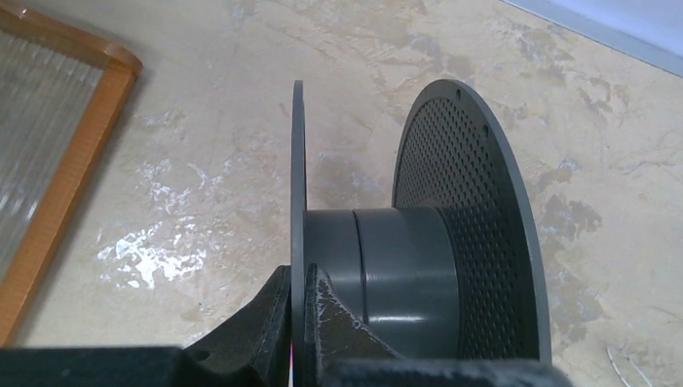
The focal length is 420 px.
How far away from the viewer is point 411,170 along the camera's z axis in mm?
210

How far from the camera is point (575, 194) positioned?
1.336 ft

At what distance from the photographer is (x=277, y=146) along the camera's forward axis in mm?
355

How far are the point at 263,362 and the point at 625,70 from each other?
51.1cm

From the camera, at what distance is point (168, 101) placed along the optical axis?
0.34m

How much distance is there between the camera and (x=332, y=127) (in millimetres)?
368

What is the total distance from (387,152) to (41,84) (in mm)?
288

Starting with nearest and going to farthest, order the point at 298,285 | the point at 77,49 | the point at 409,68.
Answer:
the point at 298,285, the point at 77,49, the point at 409,68

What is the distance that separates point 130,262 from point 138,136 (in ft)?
0.33

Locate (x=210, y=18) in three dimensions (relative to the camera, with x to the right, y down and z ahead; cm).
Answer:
(-11.4, -15.3, 36.2)

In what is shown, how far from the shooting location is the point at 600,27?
0.45 metres

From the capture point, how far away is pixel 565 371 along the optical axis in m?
0.38

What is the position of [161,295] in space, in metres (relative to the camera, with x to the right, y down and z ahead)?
(-0.140, 0.079, 0.317)

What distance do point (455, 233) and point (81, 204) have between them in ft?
0.95

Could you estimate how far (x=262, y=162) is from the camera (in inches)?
13.79

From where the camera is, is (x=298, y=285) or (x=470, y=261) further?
(x=470, y=261)

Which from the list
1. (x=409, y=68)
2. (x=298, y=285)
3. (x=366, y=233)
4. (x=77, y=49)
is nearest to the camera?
(x=298, y=285)

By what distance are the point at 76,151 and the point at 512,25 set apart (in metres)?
0.41

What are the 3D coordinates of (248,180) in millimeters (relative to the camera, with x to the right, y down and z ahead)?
(-77, -10, 346)

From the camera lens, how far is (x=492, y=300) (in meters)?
0.14

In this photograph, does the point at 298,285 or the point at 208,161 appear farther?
the point at 208,161
